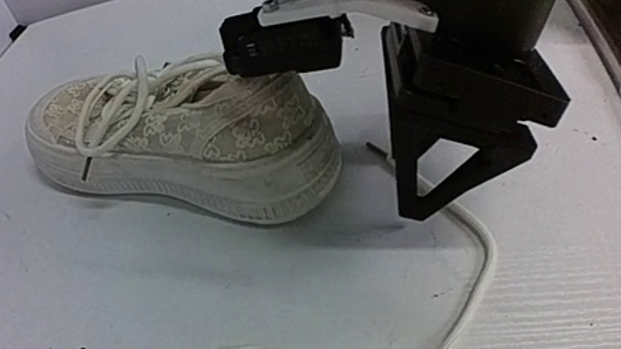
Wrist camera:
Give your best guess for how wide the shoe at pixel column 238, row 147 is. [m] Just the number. 0.087
